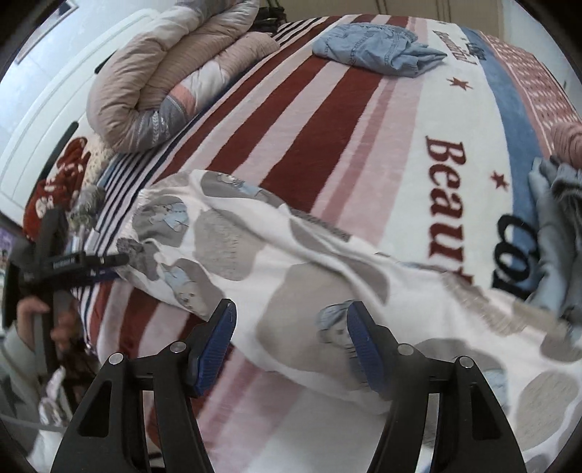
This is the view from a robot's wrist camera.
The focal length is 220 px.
Please identify which of the pants at (276,255) and the surface at (193,231) is nearest the camera.
the pants at (276,255)
Which one is closer up, the bed at (327,120) or the surface at (342,62)?
the bed at (327,120)
Estimate the distance from the camera to the surface at (126,270).
23.8 centimetres
For this image, determine the depth of the surface at (354,244).
19.1 centimetres
Camera-wise, the surface at (350,200) or the surface at (208,332), which is closer?
the surface at (208,332)
If I'm looking through this camera, how far away is the surface at (384,281)?
16.7 centimetres
